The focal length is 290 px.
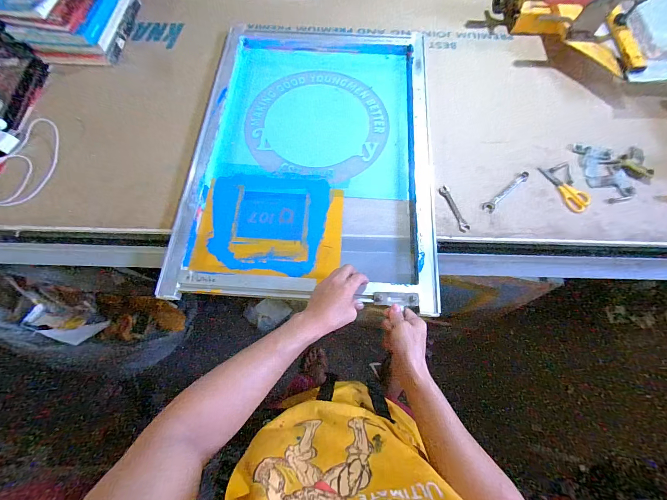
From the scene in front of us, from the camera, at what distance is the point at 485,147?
706 millimetres

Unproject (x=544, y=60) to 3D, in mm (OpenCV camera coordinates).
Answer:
(587, -529, 811)

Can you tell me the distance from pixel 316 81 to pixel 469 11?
0.543 m

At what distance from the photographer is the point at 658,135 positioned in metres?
0.691

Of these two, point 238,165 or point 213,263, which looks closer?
point 213,263

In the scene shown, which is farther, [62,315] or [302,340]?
[62,315]

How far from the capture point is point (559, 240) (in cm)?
62.7

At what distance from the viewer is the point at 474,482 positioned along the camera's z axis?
36.8 cm

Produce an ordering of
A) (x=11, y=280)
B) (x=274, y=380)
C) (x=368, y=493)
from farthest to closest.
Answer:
(x=11, y=280) → (x=274, y=380) → (x=368, y=493)

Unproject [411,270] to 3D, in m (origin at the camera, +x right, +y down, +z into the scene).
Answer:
(0.159, 0.041, 0.598)

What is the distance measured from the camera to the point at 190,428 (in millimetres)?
324

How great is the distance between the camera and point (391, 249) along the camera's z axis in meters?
0.612

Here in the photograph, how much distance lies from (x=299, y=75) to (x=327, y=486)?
85.2cm

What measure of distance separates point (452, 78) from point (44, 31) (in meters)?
1.061

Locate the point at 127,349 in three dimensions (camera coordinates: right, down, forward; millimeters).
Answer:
(-748, 361, 1055)

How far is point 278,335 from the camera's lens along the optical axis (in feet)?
1.460

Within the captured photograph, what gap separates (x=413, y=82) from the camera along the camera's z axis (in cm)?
73.9

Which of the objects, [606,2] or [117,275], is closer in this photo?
[606,2]

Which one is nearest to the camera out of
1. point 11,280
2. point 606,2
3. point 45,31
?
point 606,2

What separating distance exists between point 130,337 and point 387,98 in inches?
45.83

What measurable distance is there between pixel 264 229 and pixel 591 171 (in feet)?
2.486

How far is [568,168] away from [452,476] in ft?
2.260

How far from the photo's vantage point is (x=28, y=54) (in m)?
0.773
